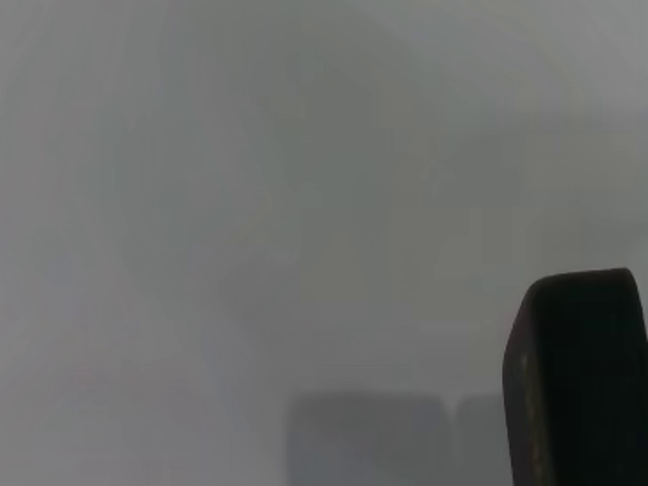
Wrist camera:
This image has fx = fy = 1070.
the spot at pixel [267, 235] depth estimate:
50.0 cm
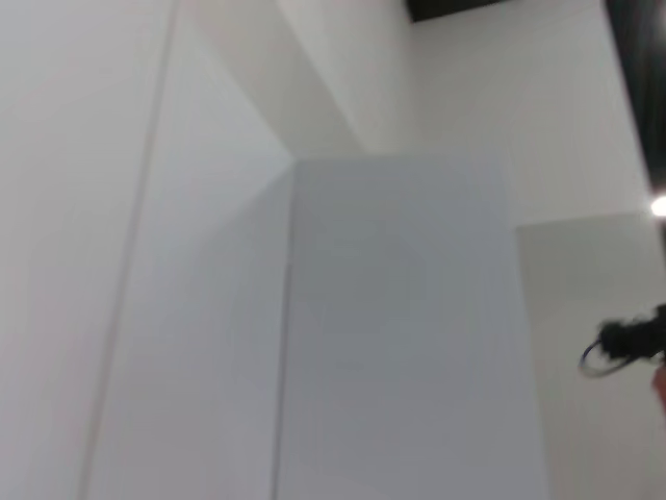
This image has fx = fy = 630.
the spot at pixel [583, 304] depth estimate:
203.8 cm
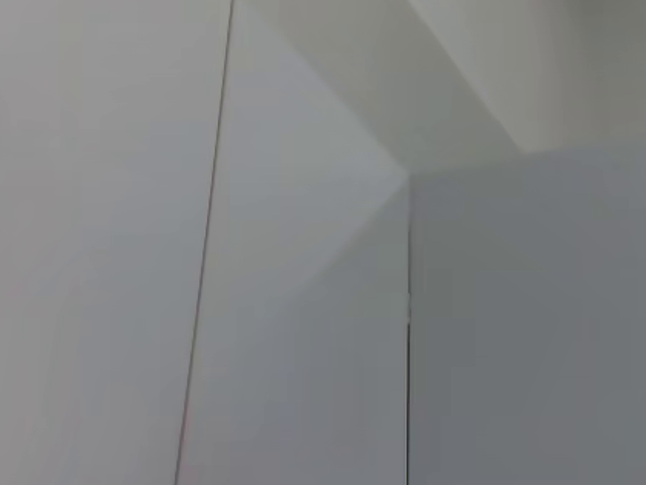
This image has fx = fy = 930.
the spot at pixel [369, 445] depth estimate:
106.5 cm
